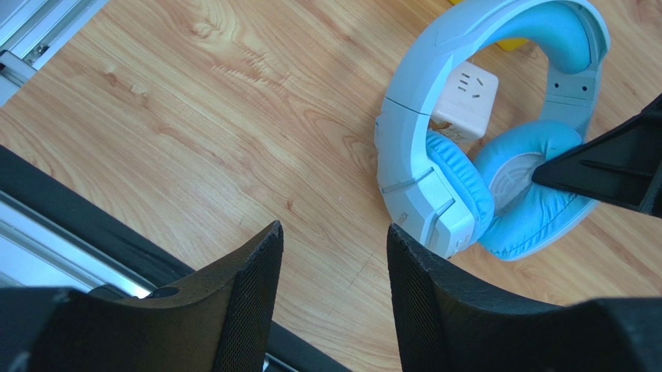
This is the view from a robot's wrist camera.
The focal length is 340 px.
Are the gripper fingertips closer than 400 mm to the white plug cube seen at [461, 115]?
yes
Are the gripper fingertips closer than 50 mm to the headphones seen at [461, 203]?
no
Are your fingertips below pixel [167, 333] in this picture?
no
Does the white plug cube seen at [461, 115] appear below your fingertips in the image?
no
